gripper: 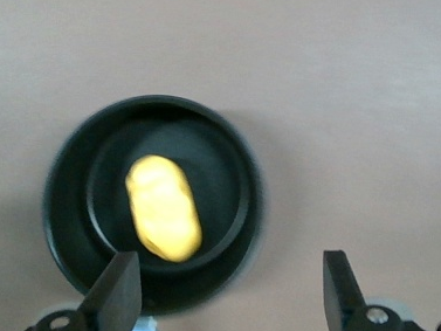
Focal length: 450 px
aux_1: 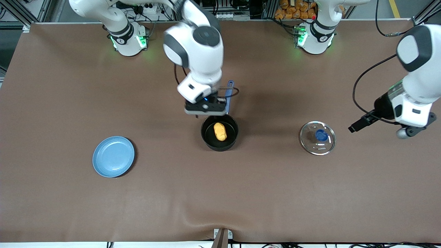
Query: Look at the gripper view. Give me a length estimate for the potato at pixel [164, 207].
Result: That's around 8.9 centimeters.
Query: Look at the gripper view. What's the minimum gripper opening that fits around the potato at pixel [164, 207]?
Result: It's about 5.0 centimeters across.
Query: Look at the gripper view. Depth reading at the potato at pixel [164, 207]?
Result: The depth is 37.1 centimeters.
